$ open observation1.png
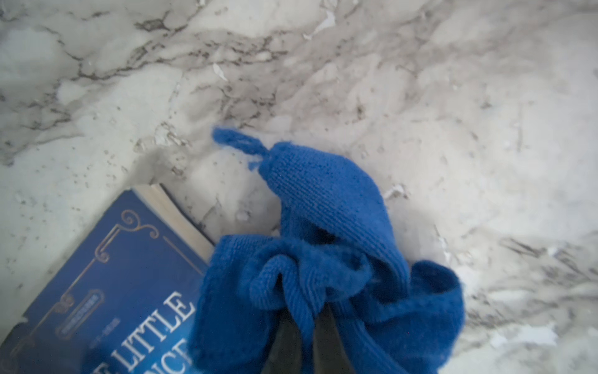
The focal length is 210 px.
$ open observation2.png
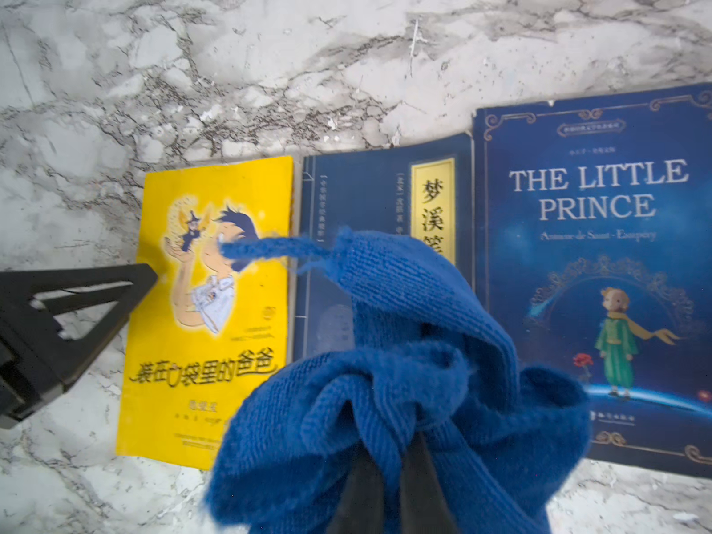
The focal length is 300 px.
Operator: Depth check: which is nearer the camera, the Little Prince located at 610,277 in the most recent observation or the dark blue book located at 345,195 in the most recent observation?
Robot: Little Prince
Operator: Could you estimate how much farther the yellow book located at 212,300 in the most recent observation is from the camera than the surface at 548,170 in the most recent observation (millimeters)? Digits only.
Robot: 58
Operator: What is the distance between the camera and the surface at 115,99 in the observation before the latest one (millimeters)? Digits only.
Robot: 102
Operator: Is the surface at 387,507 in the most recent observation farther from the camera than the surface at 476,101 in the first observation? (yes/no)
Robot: no
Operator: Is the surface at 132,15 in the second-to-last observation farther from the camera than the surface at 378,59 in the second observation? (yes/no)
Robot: no
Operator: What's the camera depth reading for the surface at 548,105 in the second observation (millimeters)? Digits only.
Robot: 189
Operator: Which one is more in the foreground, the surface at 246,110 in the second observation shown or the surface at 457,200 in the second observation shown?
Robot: surface at 457,200 in the second observation shown
